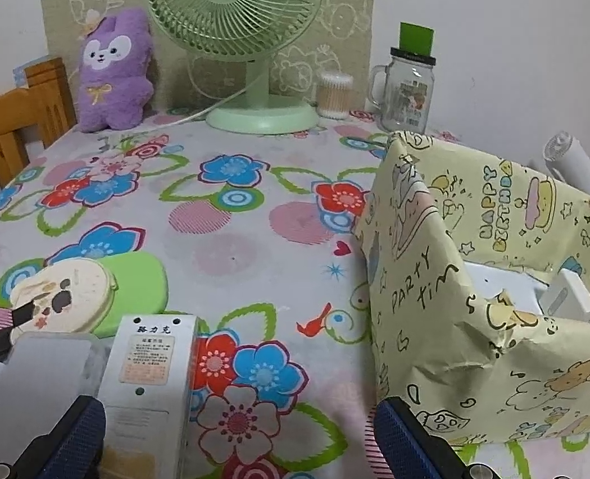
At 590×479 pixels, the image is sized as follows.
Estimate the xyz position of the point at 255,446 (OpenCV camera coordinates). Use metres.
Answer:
(-0.016, 0.095, 0.140)

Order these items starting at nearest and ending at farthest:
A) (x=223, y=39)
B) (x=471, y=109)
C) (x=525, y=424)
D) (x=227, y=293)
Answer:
(x=525, y=424)
(x=227, y=293)
(x=223, y=39)
(x=471, y=109)

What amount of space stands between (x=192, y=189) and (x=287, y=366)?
21.3 centimetres

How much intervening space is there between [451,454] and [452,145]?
0.189 metres

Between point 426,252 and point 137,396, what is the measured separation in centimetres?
13.8

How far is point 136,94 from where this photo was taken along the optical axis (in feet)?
1.559

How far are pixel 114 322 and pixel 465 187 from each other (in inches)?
9.55

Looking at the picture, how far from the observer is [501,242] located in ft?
0.770

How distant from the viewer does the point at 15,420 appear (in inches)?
3.98

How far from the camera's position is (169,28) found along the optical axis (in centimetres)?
36.7

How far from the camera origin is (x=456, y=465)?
6.8cm

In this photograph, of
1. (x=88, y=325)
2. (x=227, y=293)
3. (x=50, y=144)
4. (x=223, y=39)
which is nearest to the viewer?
(x=88, y=325)

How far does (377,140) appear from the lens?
0.489 meters

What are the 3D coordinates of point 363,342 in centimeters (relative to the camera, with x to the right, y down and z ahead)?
(4.2, 5.9, 19.7)

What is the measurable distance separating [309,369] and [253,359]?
0.104 feet

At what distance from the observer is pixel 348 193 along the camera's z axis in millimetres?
342

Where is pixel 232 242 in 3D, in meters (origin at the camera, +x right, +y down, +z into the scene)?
(-0.047, 0.002, 0.262)

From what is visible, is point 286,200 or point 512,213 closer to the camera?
point 512,213

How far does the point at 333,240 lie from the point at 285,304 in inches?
3.19

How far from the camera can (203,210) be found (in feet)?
0.967

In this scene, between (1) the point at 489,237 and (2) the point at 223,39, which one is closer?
(1) the point at 489,237

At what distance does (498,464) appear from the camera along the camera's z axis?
135 mm
